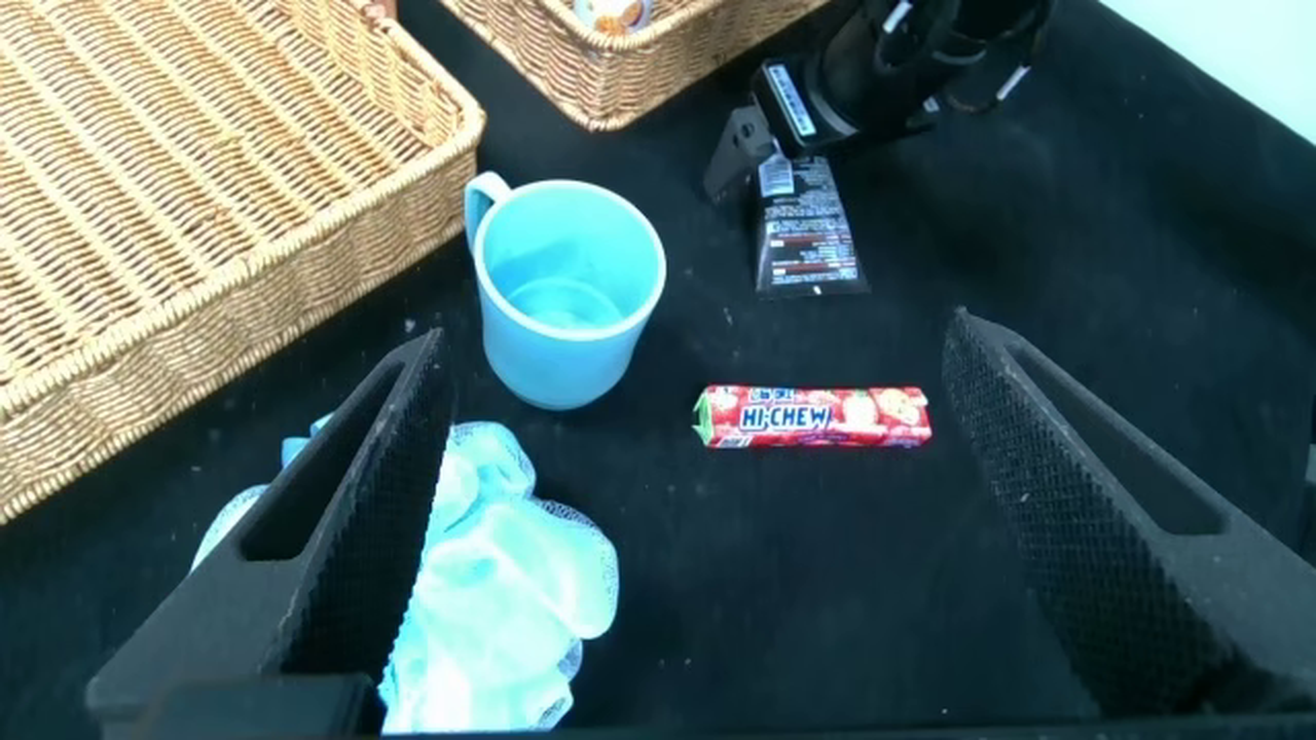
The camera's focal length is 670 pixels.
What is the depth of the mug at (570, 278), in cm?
31.1
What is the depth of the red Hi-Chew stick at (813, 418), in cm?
34.7
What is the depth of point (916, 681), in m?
0.312
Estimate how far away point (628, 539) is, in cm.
31.8
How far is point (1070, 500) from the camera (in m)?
0.087
